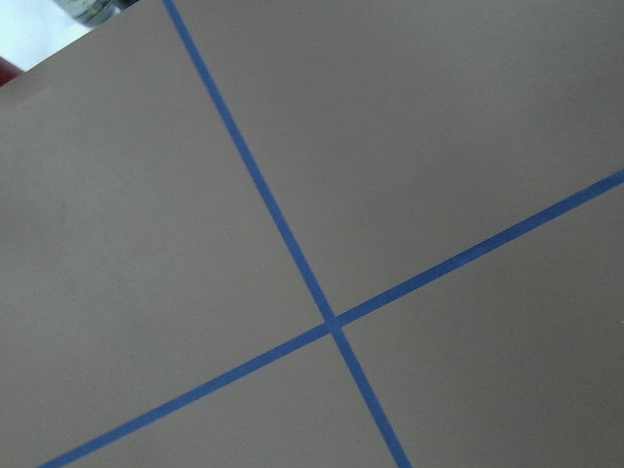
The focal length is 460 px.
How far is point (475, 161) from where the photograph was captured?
393 mm

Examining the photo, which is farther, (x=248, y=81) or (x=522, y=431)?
(x=248, y=81)

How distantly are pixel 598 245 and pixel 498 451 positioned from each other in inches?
7.06

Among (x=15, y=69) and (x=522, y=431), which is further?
(x=15, y=69)

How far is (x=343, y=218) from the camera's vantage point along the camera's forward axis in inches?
15.99

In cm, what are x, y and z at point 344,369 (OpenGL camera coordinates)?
(2.7, -11.4, -38.3)

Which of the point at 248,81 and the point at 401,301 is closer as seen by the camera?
the point at 401,301

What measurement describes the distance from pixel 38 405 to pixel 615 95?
1.913 ft

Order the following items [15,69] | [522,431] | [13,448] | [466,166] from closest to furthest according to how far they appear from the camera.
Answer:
[522,431], [466,166], [13,448], [15,69]

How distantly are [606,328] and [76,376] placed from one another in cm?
45.7

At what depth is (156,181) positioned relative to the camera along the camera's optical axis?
0.45 m

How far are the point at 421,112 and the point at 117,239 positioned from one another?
0.31 meters

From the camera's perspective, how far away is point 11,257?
1.526 ft

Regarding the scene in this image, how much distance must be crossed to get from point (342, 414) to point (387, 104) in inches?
10.73

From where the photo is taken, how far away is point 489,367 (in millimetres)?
362

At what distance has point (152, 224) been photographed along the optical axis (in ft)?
1.45

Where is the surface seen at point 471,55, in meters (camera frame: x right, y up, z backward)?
(0.142, 0.159, -0.410)

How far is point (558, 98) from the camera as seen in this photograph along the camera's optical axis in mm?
389

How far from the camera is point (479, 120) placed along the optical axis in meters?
0.40

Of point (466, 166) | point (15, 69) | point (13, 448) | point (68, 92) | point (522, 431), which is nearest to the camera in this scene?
point (522, 431)

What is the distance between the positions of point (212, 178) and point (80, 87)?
18.9 cm

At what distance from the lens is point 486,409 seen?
357mm

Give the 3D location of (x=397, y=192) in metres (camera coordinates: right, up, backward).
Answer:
(0.075, 0.037, -0.401)
